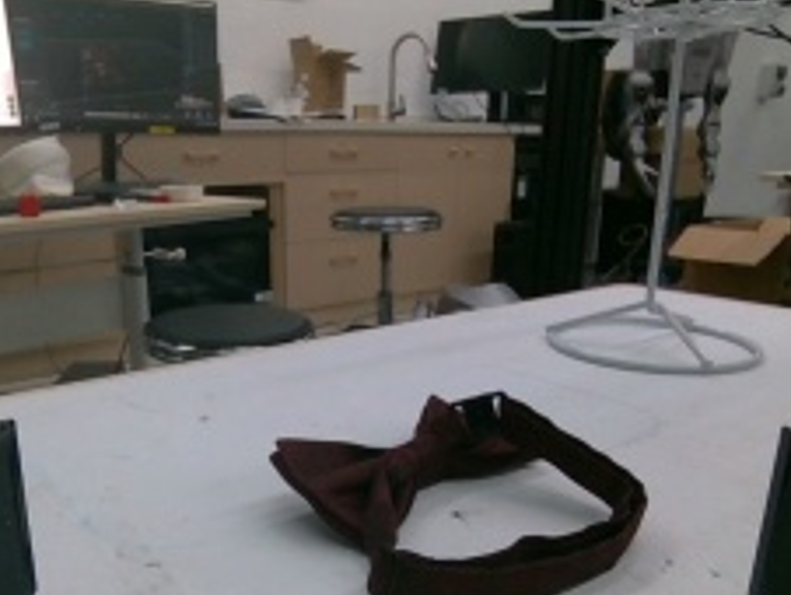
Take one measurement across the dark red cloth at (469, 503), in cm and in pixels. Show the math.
Real size ≈ 11.7 cm
Endpoints: (317, 514), (641, 491)
Apparent size = √((641 − 317)² + (514 − 491)²) = 325 px
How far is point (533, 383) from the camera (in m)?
0.449
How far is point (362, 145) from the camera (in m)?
3.002
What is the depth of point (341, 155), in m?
2.962
